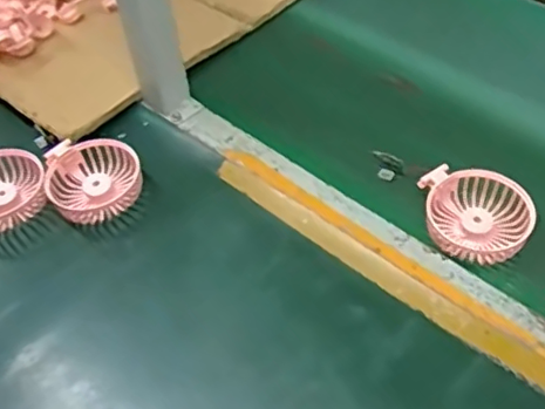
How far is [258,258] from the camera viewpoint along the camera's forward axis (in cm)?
57.9

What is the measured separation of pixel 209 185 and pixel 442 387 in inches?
11.26

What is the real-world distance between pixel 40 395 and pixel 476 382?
336 millimetres

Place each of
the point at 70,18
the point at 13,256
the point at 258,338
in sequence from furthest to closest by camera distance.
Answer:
the point at 70,18 → the point at 13,256 → the point at 258,338

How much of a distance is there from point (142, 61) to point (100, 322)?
0.28 m

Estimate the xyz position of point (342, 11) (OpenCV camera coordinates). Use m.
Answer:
(0.089, -0.244, 0.829)

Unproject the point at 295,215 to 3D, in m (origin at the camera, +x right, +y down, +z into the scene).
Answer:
(0.022, 0.010, 0.603)

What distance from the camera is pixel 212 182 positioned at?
645 millimetres

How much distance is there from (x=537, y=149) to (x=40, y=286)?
1.755ft

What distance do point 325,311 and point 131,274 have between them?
0.17m

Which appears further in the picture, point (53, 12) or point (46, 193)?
point (53, 12)

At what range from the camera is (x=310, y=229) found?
0.59m

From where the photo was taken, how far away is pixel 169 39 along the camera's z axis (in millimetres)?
665

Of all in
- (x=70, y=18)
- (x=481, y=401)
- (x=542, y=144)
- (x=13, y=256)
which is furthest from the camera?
(x=70, y=18)

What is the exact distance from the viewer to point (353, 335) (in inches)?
21.07

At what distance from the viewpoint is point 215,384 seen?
20.37 inches

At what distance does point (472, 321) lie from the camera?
0.53 meters

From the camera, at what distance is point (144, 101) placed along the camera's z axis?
2.358 feet

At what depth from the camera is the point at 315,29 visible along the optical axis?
0.81 meters

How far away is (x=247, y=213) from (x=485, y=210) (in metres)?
0.22

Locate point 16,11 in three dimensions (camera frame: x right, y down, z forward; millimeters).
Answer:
(-296, -224, 761)

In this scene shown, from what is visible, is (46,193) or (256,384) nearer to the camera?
(256,384)

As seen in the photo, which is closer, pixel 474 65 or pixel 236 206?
pixel 236 206
